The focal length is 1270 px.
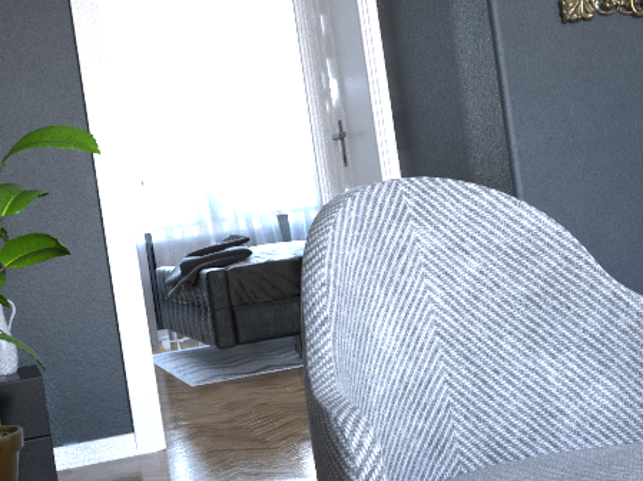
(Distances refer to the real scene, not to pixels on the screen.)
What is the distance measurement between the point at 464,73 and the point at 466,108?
11cm

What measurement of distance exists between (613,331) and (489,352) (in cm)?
17

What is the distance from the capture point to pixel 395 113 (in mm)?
4877

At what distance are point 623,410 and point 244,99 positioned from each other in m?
7.85

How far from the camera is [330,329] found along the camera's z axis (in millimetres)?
1511

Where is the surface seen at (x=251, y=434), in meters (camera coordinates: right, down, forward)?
(-0.26, 0.72, 4.73)

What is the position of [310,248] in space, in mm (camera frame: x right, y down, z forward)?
(-13, 10, 1597)

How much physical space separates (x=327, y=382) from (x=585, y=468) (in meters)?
0.37

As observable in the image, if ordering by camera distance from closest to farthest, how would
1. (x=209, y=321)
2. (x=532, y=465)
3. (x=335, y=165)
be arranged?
1. (x=532, y=465)
2. (x=335, y=165)
3. (x=209, y=321)

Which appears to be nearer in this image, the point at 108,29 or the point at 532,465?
the point at 532,465

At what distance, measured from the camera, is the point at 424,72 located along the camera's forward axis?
450cm

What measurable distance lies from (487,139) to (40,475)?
177 centimetres

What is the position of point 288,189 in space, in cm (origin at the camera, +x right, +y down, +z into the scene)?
(-24, -38, 953)

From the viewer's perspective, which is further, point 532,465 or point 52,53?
point 52,53

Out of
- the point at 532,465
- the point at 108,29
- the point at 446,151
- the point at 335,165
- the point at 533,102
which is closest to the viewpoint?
the point at 532,465

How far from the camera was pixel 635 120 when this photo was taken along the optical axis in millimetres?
3972

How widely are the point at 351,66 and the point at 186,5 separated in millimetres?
4175

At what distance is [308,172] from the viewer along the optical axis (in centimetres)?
958

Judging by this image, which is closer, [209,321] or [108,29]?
[209,321]

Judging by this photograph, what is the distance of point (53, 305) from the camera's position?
4640 mm

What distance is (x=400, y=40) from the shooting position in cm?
471

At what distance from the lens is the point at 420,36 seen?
4.49 metres

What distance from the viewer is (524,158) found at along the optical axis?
153 inches
